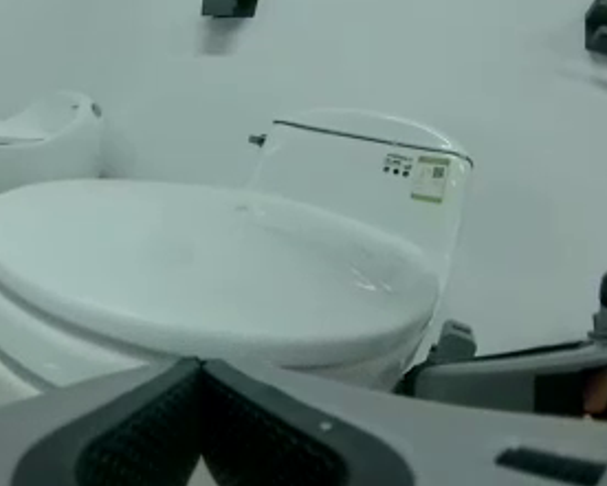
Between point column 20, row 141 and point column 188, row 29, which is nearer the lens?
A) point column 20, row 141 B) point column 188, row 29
A
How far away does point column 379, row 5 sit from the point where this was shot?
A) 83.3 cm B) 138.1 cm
A
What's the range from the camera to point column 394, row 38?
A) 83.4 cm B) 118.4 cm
A
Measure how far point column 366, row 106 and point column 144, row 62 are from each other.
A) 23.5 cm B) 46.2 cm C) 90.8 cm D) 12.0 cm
C
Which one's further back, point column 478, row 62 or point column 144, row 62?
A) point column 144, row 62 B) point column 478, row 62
A
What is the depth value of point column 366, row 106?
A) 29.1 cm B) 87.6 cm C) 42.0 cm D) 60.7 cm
B
